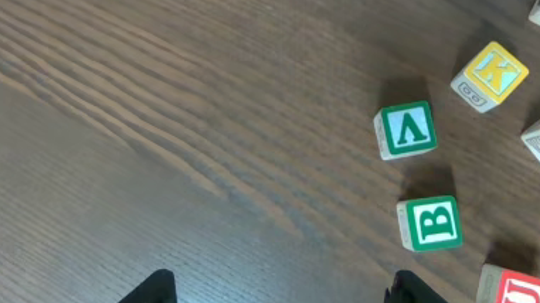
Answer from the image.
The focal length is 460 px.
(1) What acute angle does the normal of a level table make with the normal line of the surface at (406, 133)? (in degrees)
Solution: about 1°
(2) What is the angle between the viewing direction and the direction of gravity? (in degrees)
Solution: about 8°
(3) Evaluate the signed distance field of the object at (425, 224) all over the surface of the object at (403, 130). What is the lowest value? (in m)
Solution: about 0.026 meters
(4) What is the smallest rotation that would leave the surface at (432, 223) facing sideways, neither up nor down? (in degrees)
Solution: about 89°
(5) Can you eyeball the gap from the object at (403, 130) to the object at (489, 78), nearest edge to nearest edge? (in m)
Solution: about 0.029 meters
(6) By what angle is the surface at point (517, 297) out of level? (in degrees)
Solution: about 1°
